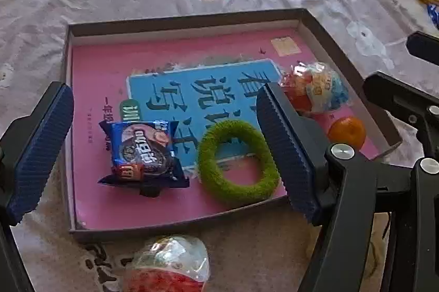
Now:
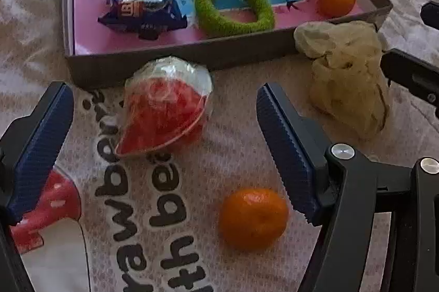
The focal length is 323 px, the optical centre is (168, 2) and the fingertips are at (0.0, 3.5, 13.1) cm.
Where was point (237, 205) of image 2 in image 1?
out of view
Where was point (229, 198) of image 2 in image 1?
out of view
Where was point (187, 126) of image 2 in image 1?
out of view
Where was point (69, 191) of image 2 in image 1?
out of view
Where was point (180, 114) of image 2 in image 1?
out of view
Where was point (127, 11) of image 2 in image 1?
[127, 175]
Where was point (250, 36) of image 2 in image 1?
[251, 206]
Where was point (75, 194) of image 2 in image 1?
out of view
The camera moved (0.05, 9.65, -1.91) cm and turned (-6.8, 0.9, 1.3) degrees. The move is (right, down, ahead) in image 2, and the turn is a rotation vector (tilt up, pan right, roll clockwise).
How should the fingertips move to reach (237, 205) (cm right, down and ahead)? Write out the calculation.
In image 1: out of view, so can't triangulate
Estimated depth ≈ 15.0 cm
Right of the camera ≈ 3.8 cm
Down from the camera ≈ 11.2 cm
Offset = (right, down, depth) - fingertips = (3.8, 11.2, 15.0) - (0.0, 3.5, 13.1) = (3.8, 7.7, 1.9) cm
Is that point where the fingertips would close? no
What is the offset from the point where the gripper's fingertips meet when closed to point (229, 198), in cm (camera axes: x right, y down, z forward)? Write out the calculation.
In image 1: out of view, so can't triangulate
Estimated depth ≈ 15.7 cm
Right of the camera ≈ 3.5 cm
Down from the camera ≈ 11.2 cm
Offset = (right, down, depth) - fingertips = (3.5, 11.2, 15.7) - (0.0, 3.5, 13.1) = (3.5, 7.7, 2.6) cm
Is that point where the fingertips would close? no
